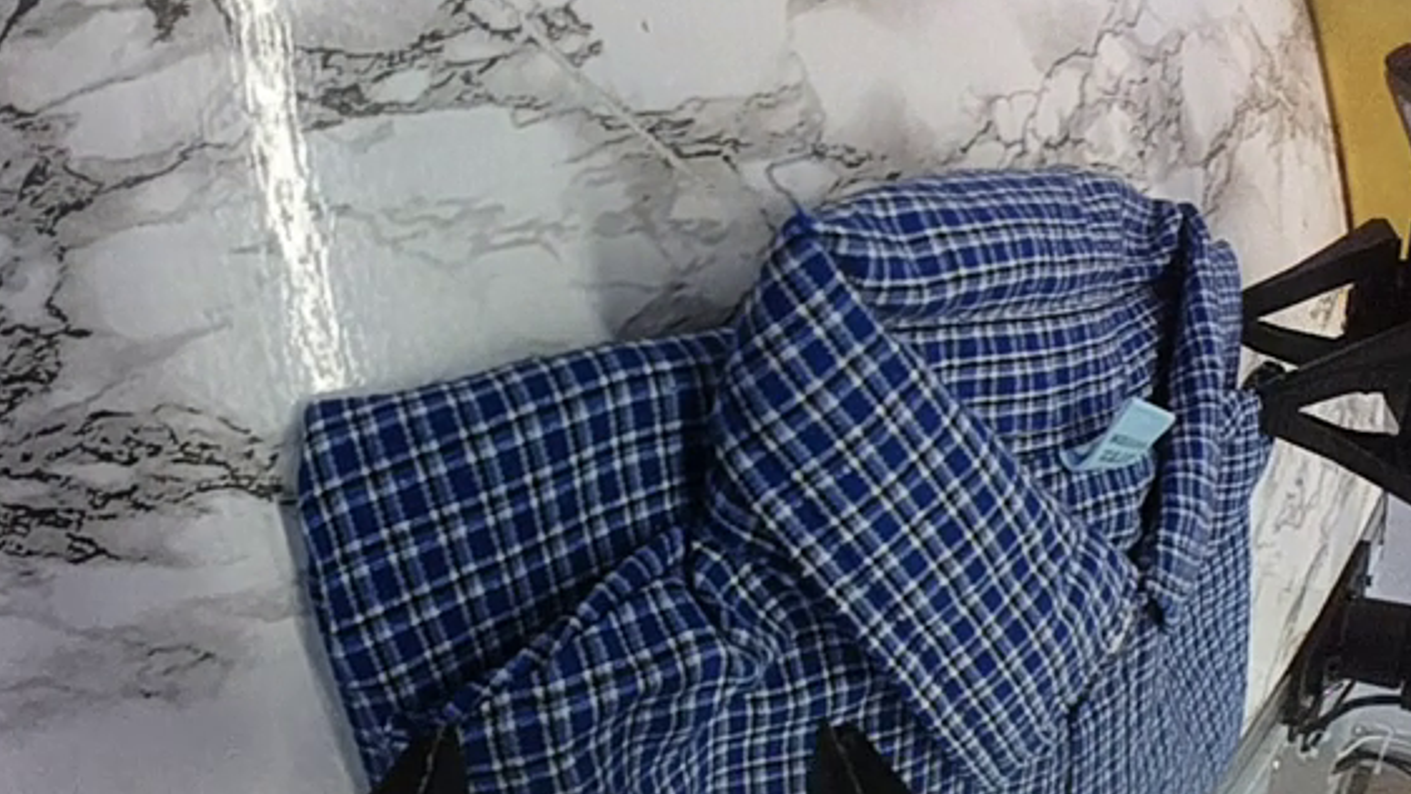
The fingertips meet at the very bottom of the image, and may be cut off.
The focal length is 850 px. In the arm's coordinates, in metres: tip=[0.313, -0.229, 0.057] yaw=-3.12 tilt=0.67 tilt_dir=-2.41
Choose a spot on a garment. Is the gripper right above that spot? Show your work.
Garment: at (633, 564)
Where the gripper would land: (558, 704)
Gap right in the image: about 0.014 m
Gap up in the image: about 0.018 m
Image right, in the arm's axes = (cos(yaw), sin(yaw)) = (cos(-3.12), sin(-3.12)) = (-1.000, -0.022)
Image up, in the arm's axes = (-sin(yaw), cos(yaw)) = (0.022, -1.000)
Move = gap right * image right + gap up * image up = 0.014 * (-1.000, -0.022) + 0.018 * (0.022, -1.000) = (-0.014, -0.018) m
Target = tip + move = (0.313, -0.229) + (-0.014, -0.018) = (0.299, -0.247) m
Length of the move = sqrt((-0.014)^2 + (-0.018)^2) = 0.023 m
Lined up (within 0.02 m)? 0.023 >= 0.02, so no
